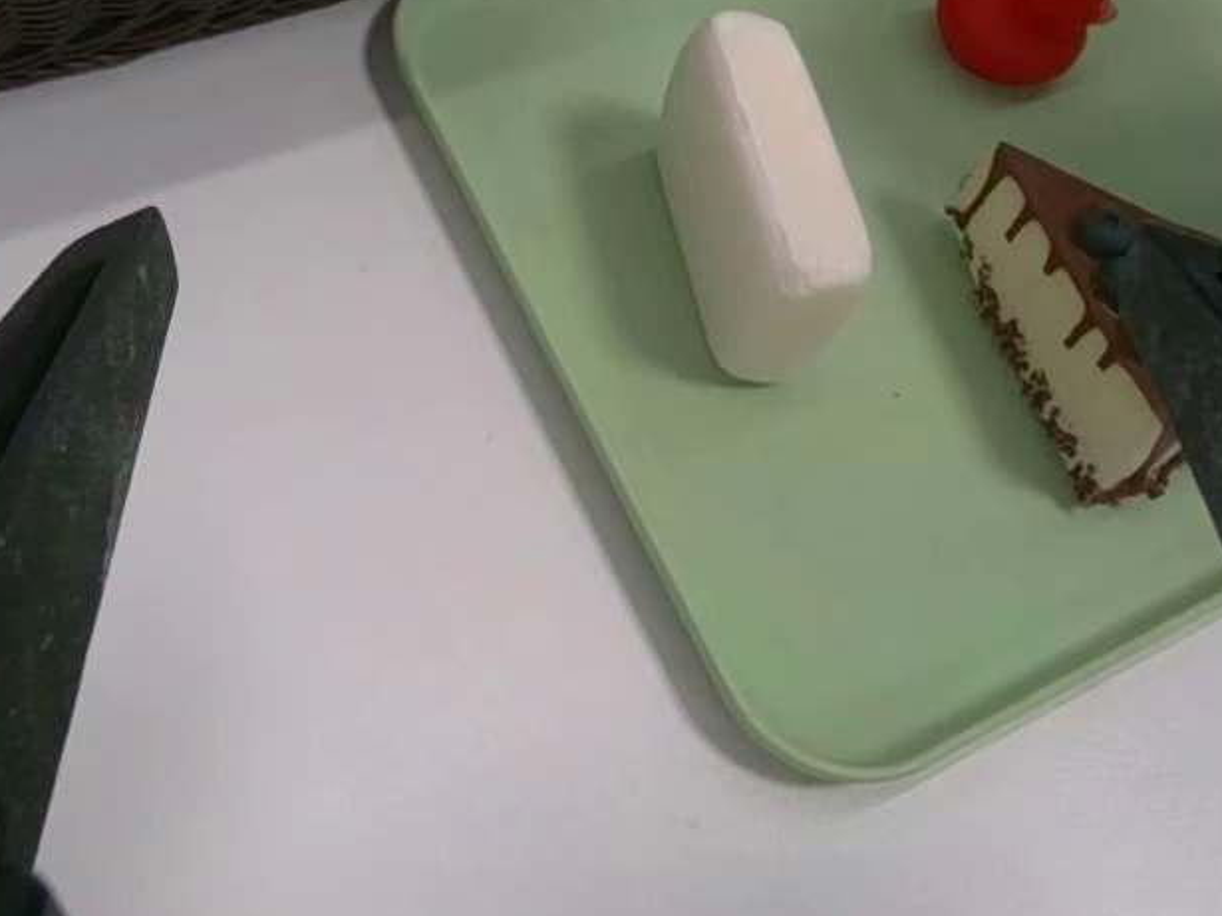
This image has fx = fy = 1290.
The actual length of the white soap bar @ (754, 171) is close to 9 centimeters.
